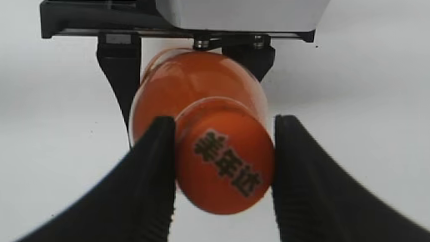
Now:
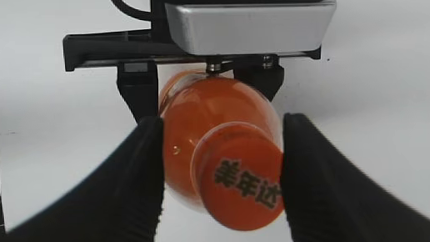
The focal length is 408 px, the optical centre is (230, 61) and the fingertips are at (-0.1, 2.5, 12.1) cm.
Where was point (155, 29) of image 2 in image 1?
out of view
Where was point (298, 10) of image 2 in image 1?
out of view
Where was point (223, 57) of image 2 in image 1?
[212, 33]
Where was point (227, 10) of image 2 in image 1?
out of view
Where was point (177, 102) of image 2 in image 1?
[158, 75]
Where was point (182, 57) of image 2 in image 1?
[169, 32]
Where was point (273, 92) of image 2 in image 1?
[263, 72]
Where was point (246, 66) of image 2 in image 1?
[235, 44]
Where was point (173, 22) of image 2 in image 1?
out of view
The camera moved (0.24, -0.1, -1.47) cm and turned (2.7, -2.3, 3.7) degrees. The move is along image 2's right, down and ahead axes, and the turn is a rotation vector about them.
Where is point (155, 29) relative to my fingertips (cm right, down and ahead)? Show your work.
Same point in image 1: out of view, so can't triangulate
Estimated depth ≈ 23.4 cm
Right of the camera = (x - centre x) · depth / focal length = (155 - 230) · 23.4 / 408 = -4.3 cm
Down from the camera = (y - centre y) · depth / focal length = (29 - 61) · 23.4 / 408 = -1.8 cm
Offset = (right, down, depth) - fingertips = (-4.3, -1.8, 23.4) - (-0.1, 2.5, 12.1) = (-4.2, -4.3, 11.3) cm
Would closing now pinch that exact spot? no
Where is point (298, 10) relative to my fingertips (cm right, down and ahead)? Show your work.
Same point in image 1: out of view, so can't triangulate
Estimated depth ≈ 17.0 cm
Right of the camera = (x - centre x) · depth / focal length = (298 - 230) · 17.0 / 408 = 2.8 cm
Down from the camera = (y - centre y) · depth / focal length = (10 - 61) · 17.0 / 408 = -2.1 cm
Offset = (right, down, depth) - fingertips = (2.8, -2.1, 17.0) - (-0.1, 2.5, 12.1) = (2.9, -4.6, 4.9) cm
Would closing now pinch that exact spot? no
